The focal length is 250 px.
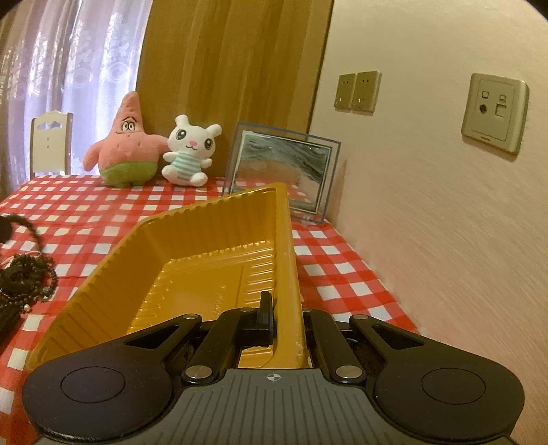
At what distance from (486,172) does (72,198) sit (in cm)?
75.0

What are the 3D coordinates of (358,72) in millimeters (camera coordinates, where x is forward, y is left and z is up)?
(431, -176, 341)

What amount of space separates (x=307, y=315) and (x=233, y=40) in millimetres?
707

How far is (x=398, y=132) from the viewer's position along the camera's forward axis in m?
0.347

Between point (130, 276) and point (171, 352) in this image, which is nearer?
point (171, 352)

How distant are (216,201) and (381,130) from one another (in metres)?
0.308

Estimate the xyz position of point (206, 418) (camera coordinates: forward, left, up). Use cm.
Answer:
(4.0, 1.3, -3.6)

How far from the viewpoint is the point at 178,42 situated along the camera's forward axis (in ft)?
1.625

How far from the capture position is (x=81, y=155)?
1223 millimetres

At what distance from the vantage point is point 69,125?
1058mm

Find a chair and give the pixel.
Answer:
(49,143)

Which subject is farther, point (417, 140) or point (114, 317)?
point (417, 140)

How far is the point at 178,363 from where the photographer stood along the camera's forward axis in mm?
66

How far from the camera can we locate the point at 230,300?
0.222 m

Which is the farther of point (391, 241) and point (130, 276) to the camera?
point (391, 241)

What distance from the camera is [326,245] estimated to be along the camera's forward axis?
45.5 cm

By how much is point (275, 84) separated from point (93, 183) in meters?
0.560

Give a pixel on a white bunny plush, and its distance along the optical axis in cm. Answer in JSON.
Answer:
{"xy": [190, 154], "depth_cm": 57.2}

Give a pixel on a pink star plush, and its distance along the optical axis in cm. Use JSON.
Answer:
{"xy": [125, 150], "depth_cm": 49.8}

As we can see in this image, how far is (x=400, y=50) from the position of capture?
0.306 metres
